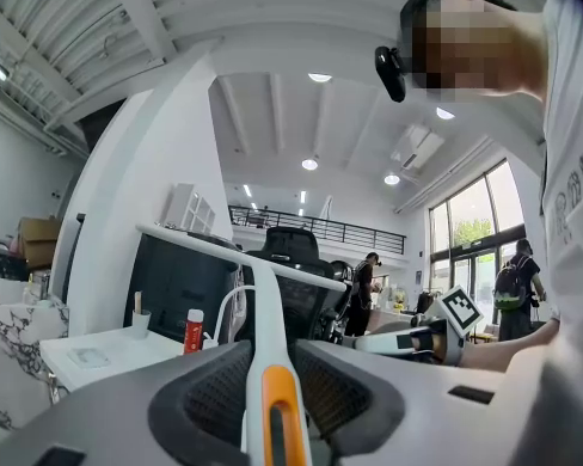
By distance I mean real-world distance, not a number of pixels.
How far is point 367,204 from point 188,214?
601.4cm

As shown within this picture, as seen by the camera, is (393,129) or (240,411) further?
(393,129)

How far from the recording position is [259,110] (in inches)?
197.34

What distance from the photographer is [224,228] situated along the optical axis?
3777 millimetres

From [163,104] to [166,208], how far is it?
1.558m

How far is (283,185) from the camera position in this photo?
637.7 centimetres

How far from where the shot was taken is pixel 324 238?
245.58 inches

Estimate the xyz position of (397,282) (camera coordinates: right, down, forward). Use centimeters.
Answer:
(379.8, 167.2, 589.4)

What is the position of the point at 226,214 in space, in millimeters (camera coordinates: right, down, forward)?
(-1454, -439, 3904)

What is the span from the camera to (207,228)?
8.925 feet

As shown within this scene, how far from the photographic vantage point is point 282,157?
647.8cm

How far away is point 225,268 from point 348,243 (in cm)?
575.8

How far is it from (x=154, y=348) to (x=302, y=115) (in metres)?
6.076

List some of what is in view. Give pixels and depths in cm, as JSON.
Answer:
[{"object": "handle", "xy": [271, 347], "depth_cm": 9.8}]

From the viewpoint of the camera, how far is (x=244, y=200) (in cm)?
657.9

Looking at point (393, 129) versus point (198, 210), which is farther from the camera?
point (393, 129)

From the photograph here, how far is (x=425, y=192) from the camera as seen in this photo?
5008mm

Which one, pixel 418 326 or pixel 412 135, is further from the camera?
pixel 412 135
